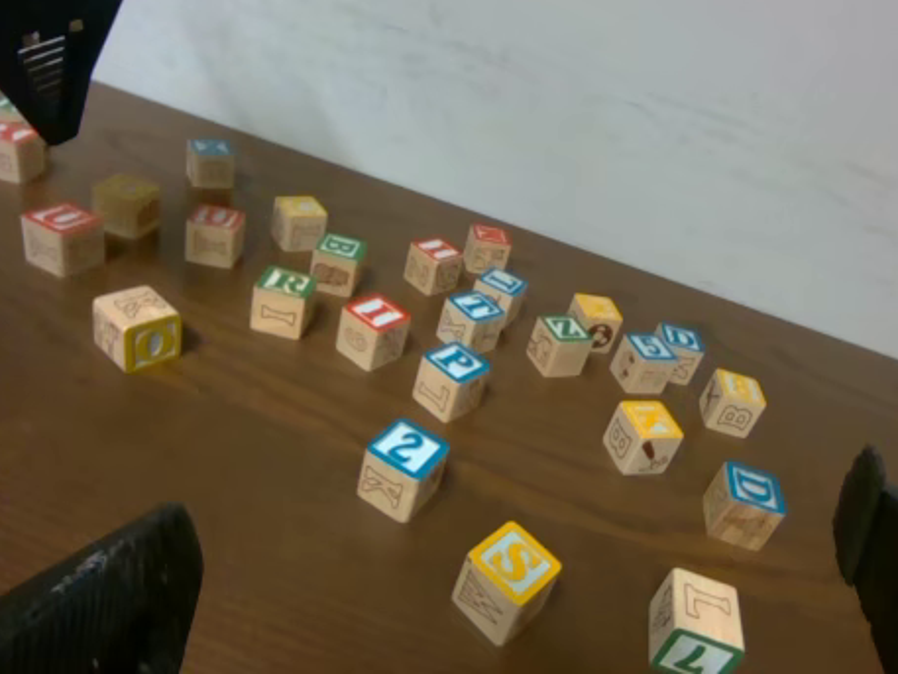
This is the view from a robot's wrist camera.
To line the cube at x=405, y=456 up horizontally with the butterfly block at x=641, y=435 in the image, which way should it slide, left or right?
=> Right
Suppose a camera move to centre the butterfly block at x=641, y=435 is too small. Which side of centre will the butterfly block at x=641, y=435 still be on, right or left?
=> Right
